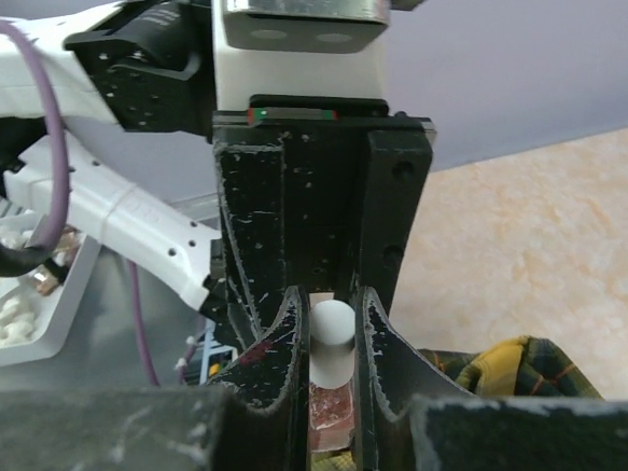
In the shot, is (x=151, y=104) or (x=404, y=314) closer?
(x=151, y=104)

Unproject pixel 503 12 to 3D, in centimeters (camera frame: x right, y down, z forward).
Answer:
(24.9, -29.3, 59.0)

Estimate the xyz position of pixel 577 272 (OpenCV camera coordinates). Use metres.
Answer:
(0.302, 0.042, 0.509)

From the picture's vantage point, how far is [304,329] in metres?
0.106

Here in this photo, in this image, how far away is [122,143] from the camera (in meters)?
0.712

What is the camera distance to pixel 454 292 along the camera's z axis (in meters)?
0.534

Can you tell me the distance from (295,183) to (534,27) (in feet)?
1.947

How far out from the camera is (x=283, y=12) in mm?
112

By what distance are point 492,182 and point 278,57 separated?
55.5 cm

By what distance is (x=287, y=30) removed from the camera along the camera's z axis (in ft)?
0.412

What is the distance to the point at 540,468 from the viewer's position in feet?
0.100

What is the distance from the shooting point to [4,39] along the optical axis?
0.298 metres

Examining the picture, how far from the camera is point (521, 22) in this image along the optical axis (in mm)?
598

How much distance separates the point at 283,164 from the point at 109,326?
1.822ft

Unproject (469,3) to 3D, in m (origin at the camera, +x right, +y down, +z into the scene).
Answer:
(0.199, -0.298, 0.580)

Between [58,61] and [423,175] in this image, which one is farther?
[58,61]

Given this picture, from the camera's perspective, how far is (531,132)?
719mm

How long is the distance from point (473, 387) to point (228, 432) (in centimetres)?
37.9

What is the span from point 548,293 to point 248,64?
0.465 meters

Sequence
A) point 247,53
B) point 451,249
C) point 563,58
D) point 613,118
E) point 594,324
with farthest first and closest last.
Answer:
point 613,118 > point 563,58 > point 451,249 > point 594,324 > point 247,53

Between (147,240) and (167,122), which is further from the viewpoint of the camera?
(147,240)

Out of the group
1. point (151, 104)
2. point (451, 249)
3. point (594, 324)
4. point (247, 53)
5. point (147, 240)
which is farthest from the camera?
point (451, 249)

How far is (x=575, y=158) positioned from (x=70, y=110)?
619mm
